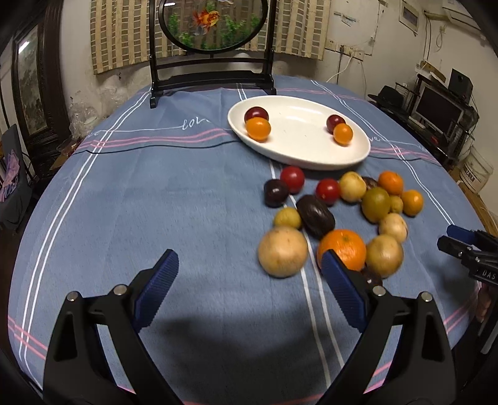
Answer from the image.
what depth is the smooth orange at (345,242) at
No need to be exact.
141 mm

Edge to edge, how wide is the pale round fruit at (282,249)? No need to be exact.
42 mm

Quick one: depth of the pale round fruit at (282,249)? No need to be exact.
144 mm

